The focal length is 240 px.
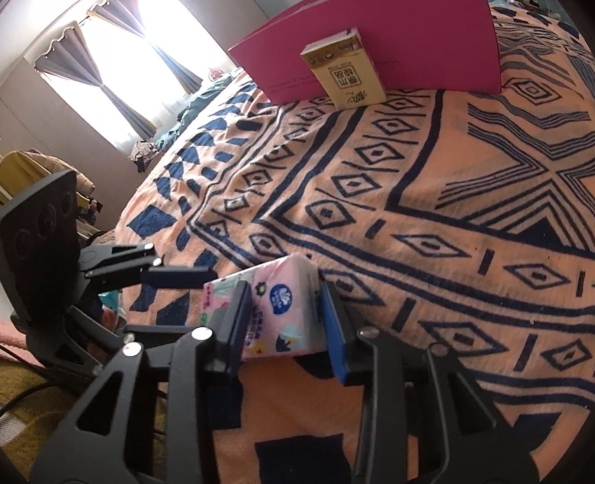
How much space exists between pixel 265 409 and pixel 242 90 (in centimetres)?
53.7

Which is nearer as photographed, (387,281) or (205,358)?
(205,358)

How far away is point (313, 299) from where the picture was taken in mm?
119

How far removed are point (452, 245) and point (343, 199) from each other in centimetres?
7.8

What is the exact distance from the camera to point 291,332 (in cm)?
10.6

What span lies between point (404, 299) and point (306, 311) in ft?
0.160

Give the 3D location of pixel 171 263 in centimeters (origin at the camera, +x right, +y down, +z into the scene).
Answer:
(-13.7, 2.5, 23.2)

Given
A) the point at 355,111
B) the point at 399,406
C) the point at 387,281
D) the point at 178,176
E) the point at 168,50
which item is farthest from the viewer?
the point at 168,50

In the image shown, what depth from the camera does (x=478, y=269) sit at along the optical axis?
0.093 metres

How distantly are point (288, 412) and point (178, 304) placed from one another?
14.1 centimetres

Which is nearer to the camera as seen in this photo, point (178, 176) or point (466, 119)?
point (466, 119)

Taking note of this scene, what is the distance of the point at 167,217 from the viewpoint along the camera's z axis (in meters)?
0.295

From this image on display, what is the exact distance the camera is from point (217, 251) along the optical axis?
201 mm

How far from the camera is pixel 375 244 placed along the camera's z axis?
0.131 m

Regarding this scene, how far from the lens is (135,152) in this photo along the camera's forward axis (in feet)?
5.675

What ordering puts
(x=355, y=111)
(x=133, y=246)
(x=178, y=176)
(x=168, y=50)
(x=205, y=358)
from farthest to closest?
(x=168, y=50) → (x=178, y=176) → (x=355, y=111) → (x=133, y=246) → (x=205, y=358)

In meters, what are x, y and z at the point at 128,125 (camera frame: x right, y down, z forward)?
(-1.678, -1.144, 1.714)

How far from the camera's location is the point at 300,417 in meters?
0.098

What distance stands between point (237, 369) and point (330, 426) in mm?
60

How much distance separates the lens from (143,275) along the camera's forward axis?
149 millimetres

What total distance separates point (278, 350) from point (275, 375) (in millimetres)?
28

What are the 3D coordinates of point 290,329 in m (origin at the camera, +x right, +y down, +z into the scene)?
(-0.003, 0.041, 0.107)
